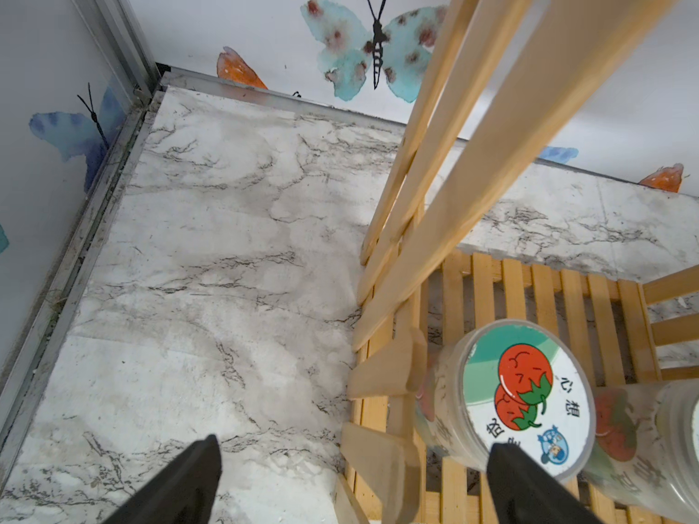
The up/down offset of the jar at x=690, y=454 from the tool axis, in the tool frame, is 7.3 centimeters down.
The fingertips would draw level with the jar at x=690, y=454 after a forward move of 5.2 centimeters.
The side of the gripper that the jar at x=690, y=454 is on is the right.
